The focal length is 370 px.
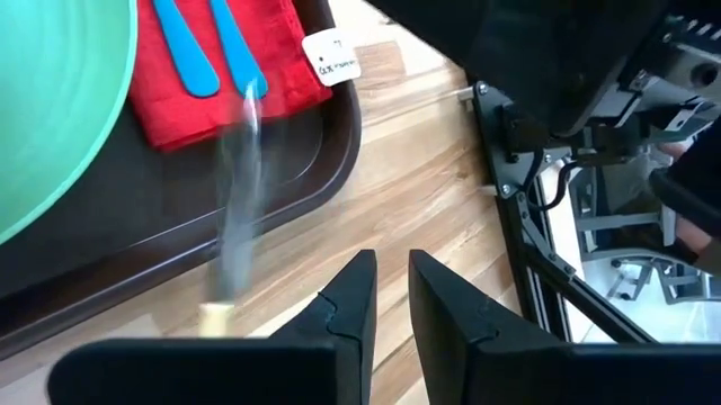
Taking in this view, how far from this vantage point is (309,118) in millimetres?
267

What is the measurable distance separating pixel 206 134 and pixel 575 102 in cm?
18.5

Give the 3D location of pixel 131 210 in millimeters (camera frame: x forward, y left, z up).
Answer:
(197, 126, -2)

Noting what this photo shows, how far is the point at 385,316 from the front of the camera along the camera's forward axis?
0.318 meters

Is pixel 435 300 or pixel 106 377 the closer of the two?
pixel 106 377

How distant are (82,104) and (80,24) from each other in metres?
0.037

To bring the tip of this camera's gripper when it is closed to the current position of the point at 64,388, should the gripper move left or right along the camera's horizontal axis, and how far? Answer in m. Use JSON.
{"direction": "left", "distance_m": 0.039}

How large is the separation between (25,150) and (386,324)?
0.266 m

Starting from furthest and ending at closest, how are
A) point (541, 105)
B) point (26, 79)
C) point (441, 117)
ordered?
point (441, 117) > point (26, 79) > point (541, 105)

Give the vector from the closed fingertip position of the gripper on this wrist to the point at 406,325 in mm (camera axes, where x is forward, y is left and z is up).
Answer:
(224, -29, -90)

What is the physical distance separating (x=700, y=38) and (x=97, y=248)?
0.254 meters

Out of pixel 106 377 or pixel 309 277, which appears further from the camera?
pixel 309 277

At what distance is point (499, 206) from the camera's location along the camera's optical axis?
42.5 cm

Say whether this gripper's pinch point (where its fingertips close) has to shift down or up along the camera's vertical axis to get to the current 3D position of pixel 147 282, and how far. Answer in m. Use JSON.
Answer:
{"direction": "down", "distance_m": 0.021}

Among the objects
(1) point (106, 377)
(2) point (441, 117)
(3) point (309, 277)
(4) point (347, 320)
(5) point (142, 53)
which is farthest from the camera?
(2) point (441, 117)

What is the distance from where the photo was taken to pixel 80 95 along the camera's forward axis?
6.50 inches

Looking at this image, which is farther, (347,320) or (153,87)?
(153,87)

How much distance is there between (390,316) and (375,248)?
0.209ft

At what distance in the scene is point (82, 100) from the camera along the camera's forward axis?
0.538ft

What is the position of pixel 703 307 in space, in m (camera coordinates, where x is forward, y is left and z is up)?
(3.413, -3.216, -0.957)

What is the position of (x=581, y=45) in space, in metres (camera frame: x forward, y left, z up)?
(0.106, -0.064, 0.047)

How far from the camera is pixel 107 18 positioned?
0.530 ft

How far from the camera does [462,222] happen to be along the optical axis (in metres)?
0.387

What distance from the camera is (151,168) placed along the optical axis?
20.3 cm

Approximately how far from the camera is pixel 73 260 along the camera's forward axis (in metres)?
0.181

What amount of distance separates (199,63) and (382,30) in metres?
0.171

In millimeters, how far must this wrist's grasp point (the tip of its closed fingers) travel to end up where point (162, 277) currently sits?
145
